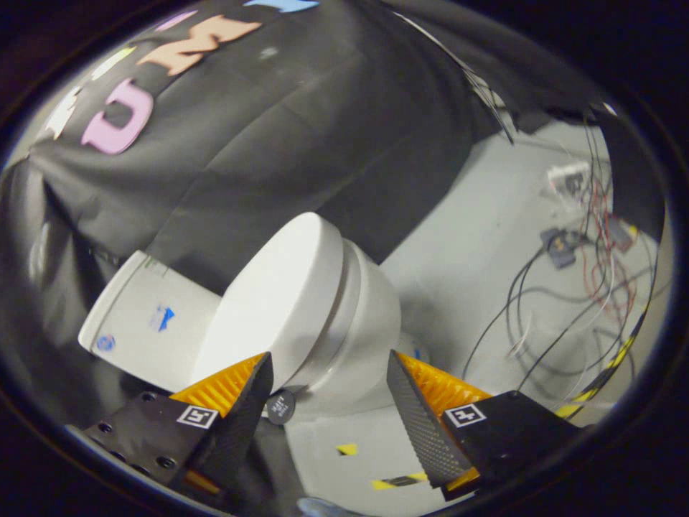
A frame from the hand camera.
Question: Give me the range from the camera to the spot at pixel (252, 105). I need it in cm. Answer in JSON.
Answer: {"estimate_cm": 47.6}

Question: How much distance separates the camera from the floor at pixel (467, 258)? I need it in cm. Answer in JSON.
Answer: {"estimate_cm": 60.5}

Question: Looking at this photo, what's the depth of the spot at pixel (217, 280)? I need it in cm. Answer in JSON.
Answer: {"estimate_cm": 77.0}

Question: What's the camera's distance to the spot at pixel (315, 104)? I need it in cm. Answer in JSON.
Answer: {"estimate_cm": 52.0}

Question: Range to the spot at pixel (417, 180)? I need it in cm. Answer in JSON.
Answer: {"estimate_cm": 73.9}

